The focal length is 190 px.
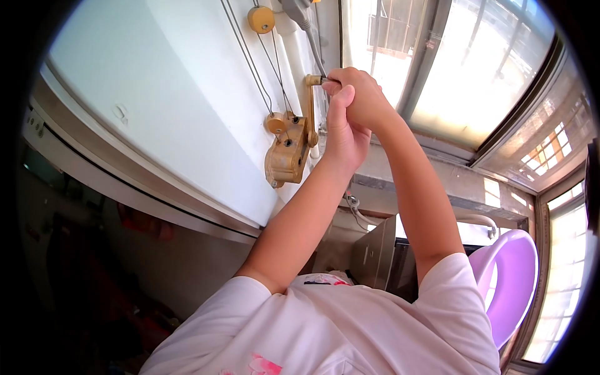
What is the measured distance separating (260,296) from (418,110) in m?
0.604

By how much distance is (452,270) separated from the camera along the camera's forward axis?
0.178 meters

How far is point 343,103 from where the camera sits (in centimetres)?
21.2

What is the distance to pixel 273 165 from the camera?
0.277 meters

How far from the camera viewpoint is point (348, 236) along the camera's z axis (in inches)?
53.08

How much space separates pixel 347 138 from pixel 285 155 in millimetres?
92

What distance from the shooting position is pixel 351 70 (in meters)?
0.211

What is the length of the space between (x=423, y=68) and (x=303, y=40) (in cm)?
27.0

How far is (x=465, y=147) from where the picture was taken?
1.555ft

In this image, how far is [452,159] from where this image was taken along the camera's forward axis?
0.537 m

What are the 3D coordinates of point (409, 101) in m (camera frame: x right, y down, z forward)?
(0.261, -0.225, 0.418)

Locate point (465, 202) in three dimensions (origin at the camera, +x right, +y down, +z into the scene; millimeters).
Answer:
(575, 53, 535)

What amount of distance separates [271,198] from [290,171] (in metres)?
0.053

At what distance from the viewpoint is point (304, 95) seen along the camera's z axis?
0.287m

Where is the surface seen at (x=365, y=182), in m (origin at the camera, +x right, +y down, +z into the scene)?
(0.182, -0.016, 0.608)

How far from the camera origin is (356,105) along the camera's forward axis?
215mm
